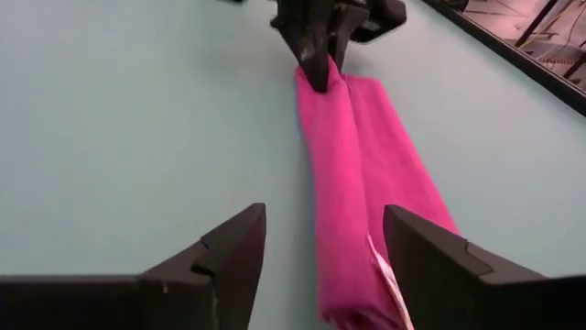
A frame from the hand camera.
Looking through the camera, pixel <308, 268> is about 173 millimetres away.
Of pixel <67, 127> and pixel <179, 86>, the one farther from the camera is pixel <179, 86>.
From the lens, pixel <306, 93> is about 289 millimetres away.
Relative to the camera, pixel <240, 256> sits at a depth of 74 millimetres.
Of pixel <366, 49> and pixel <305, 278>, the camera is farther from pixel <366, 49>.
